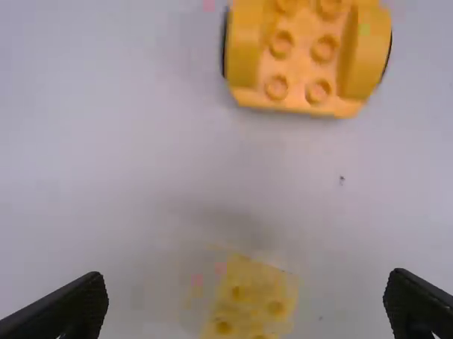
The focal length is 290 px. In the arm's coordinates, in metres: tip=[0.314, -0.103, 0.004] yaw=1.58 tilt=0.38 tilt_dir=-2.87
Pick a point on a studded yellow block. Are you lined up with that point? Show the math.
Studded yellow block: pixel (306, 56)
Spot straight below the gripper: (255, 246)
Gap right in the image ≈ 0.021 m
Gap up in the image ≈ 0.080 m
Image right, in the arm's axes = (cos(yaw), sin(yaw)) = (cos(1.58), sin(1.58)) = (-0.009, 1.000)
Image up, in the arm's axes = (-sin(yaw), cos(yaw)) = (-1.000, -0.009)
Move = gap right × image right + gap up × image up = 0.021 × (-0.009, 1.000) + 0.080 × (-1.000, -0.009) = (-0.080, 0.020) m
Goal = tip + move = (0.314, -0.103) + (-0.080, 0.020) = (0.234, -0.083) m
Length of the move = √((-0.080)² + 0.020²) = 0.082 m
Lined up (within 0.02 m)? 0.082 ≥ 0.02, so no
